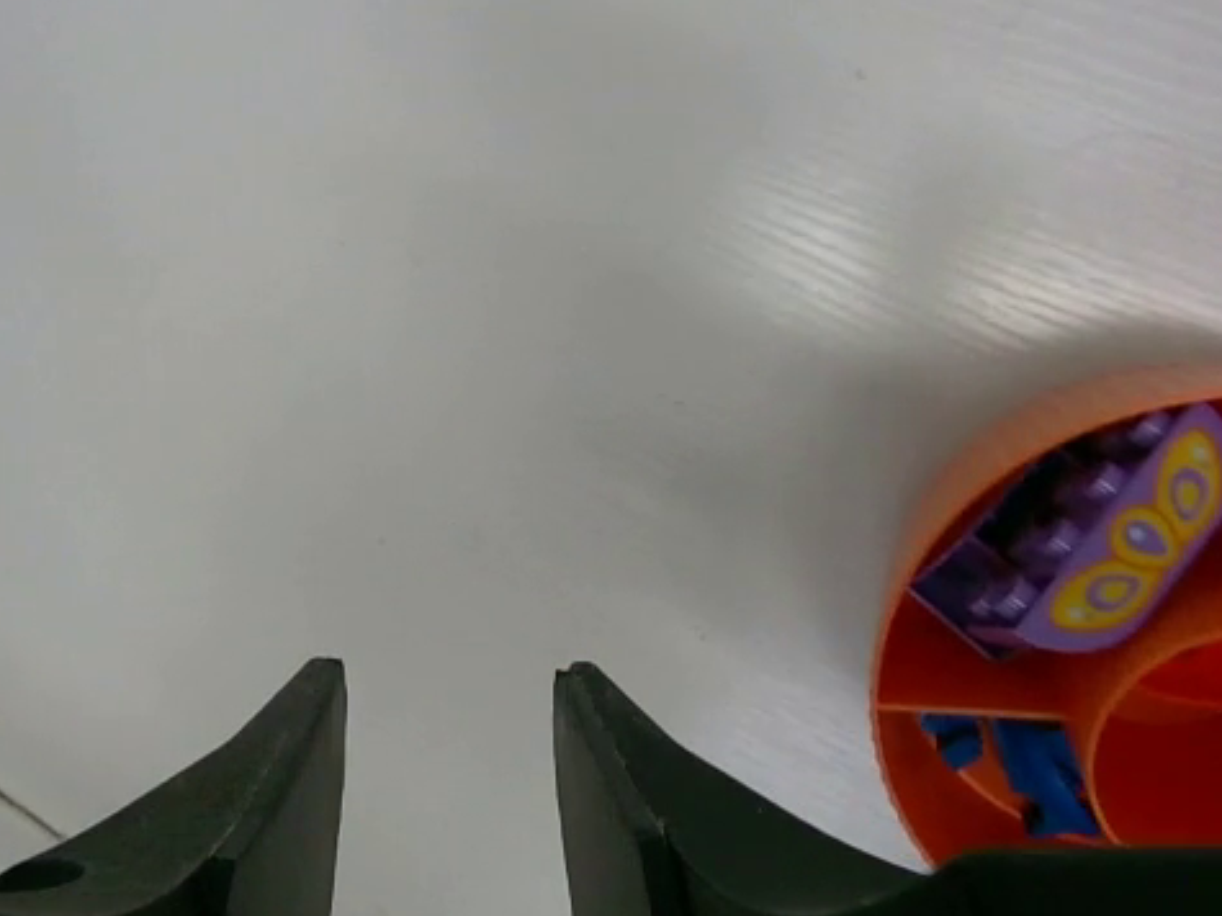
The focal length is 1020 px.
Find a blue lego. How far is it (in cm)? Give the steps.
Location: (1032, 750)
Opposite edges: (1014, 788), (1077, 767)
Span in the image = sqrt((1077 - 1014)^2 + (788 - 767)^2) = 66 px
True span: about 1.7 cm
Distance from the camera = focal length * true span / span in the image = 1020 * 1.7 / 66 = 26.3 cm
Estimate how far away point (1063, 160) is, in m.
0.284
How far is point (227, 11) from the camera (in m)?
0.372
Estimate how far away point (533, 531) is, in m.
0.374
